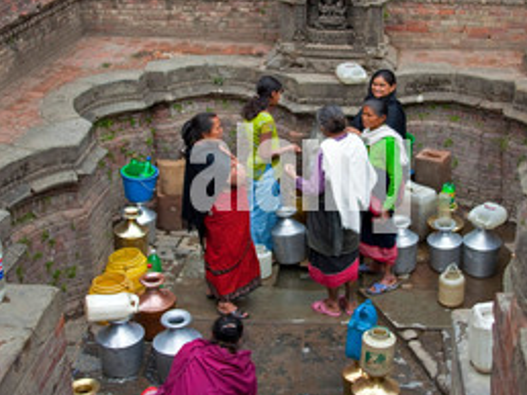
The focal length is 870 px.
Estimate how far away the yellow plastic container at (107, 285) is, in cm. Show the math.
Opposite edges: (88, 290), (130, 290)
Physical size ≈ 30.8 cm
Apparent size = 130 − 88 = 42 px
Distance from the camera = focal length × physical size ÷ apparent size = 870 × 30.8 ÷ 42 = 638.0 cm
